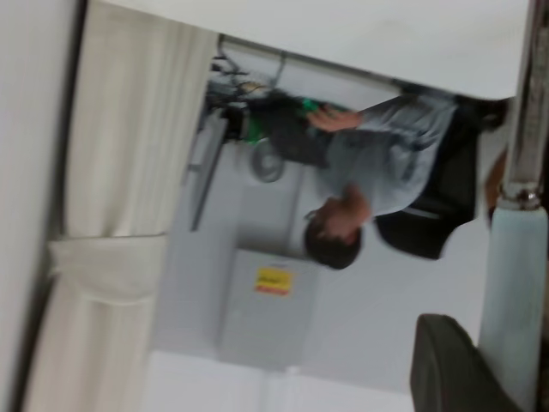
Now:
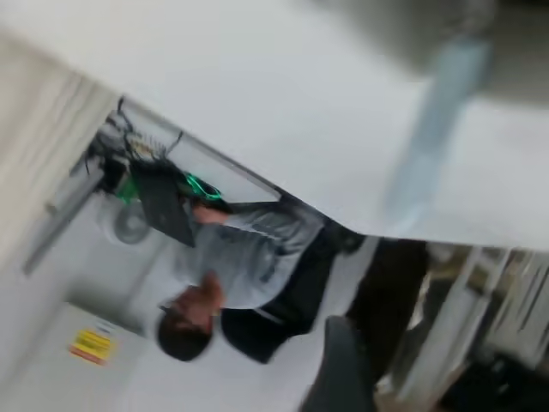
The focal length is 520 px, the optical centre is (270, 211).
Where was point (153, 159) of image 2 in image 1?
[264, 93]
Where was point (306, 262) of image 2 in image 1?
[447, 150]
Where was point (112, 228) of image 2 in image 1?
[252, 171]
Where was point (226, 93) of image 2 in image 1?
out of view
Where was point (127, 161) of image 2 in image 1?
[243, 104]
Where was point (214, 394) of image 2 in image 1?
[391, 300]
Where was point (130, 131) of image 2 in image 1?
[236, 72]
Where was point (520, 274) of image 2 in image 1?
out of view
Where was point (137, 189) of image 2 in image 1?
[261, 128]
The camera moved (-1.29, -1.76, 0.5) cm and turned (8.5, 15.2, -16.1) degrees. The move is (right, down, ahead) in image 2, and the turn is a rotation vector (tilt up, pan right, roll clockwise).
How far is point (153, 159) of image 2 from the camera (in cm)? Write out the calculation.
In image 1: (264, 93)
Lens distortion: small
Without the rotation = (264, 93) rotated by (-8.5, -15.2, 16.1) degrees = (149, 153)
Shift in y = 153 - 159 = -6 px, too small to triangulate
Estimated depth ≈ 169.0 cm
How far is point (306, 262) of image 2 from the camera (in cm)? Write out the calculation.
In image 1: (447, 150)
Lens distortion: small
Without the rotation = (447, 150) rotated by (-8.5, -15.2, 16.1) degrees = (303, 258)
Shift in y = 258 - 262 = -4 px, too small to triangulate
Estimated depth ≈ 227.2 cm
